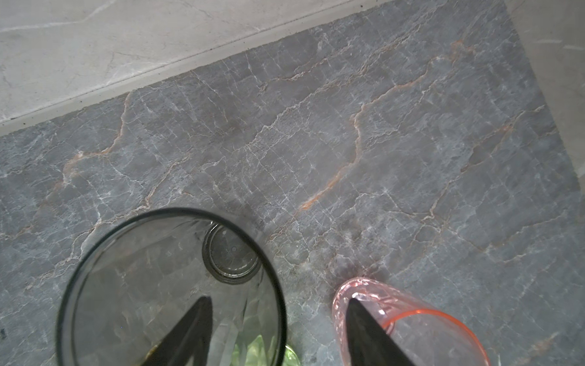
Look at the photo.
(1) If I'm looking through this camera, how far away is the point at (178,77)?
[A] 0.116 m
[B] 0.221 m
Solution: B
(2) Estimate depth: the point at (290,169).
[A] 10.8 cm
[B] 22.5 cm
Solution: B
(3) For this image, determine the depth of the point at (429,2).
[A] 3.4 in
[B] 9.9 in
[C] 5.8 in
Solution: B
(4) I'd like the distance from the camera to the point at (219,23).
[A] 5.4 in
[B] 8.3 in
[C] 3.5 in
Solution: B
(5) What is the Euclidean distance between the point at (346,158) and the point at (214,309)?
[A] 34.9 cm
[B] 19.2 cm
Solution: B
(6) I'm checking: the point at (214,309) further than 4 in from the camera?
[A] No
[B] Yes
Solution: B
